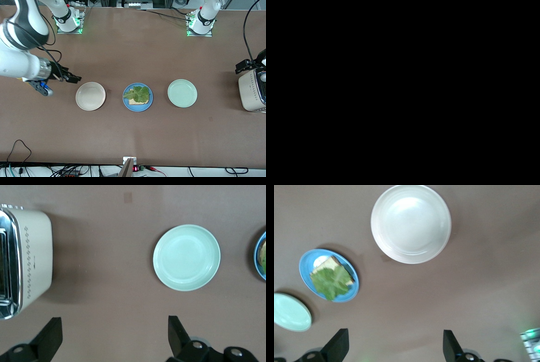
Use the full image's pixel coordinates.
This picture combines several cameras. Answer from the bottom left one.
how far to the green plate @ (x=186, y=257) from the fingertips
roughly 42.5 cm
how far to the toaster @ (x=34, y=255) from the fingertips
roughly 33.7 cm
